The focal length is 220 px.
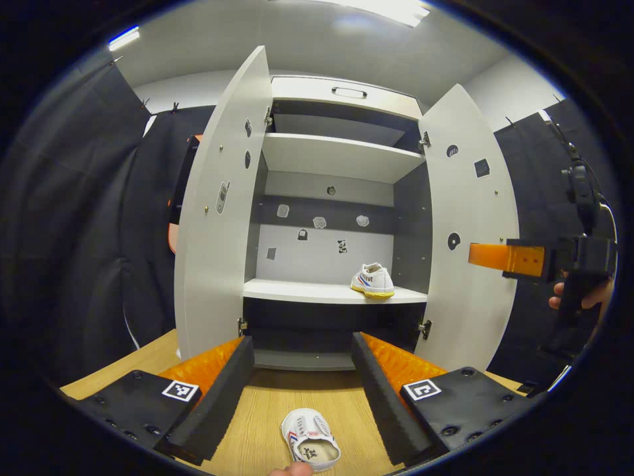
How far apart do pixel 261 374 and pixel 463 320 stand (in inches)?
22.22

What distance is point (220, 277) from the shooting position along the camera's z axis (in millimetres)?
303

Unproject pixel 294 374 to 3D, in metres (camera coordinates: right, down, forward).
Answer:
(-0.061, 0.473, 0.517)

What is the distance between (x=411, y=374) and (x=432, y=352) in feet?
1.500

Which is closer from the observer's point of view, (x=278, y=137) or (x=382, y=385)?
(x=382, y=385)

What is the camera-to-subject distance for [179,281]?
0.187 meters

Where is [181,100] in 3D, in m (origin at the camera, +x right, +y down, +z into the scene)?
(-0.824, -0.993, 0.839)

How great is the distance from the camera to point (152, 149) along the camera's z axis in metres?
0.763

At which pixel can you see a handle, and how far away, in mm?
[350, 93], 529 mm

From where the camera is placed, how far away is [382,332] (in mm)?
634

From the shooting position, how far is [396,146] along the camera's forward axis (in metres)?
0.719

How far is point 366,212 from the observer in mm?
796

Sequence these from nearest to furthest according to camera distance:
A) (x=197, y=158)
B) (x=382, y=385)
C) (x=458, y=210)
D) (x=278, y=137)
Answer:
1. (x=382, y=385)
2. (x=197, y=158)
3. (x=458, y=210)
4. (x=278, y=137)

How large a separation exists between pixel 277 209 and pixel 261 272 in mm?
272

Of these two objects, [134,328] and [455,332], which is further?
[134,328]

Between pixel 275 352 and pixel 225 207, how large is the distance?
16.66 inches

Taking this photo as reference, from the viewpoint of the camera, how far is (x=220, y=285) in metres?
0.305

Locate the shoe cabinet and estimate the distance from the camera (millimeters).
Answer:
(335, 158), 647 millimeters

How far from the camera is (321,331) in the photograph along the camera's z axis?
0.650m
